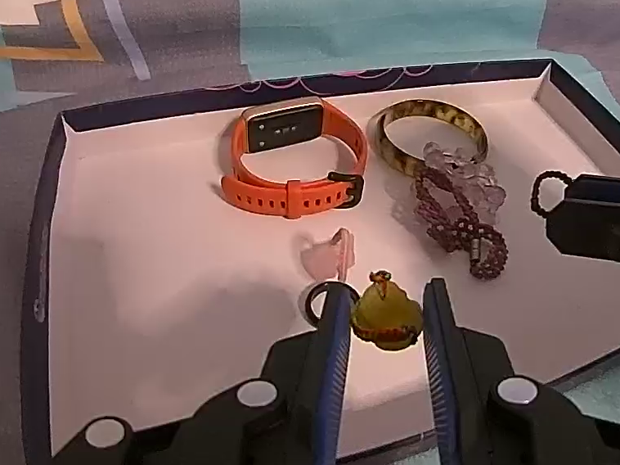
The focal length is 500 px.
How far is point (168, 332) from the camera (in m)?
0.171
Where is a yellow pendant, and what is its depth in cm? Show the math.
Position in the image: (385, 318)
Edge pixels: (374, 343), (402, 290)
Size in pixels = sqrt((402 - 374)^2 + (343 - 290)^2) = 60 px
Physical size ≈ 1.5 cm
Depth = focal length * physical size / size in pixels = 500 * 1.5 / 60 = 12.5 cm
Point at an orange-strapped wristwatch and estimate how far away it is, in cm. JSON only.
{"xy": [262, 129], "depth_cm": 24.3}
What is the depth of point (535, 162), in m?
0.279
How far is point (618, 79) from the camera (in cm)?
36.6
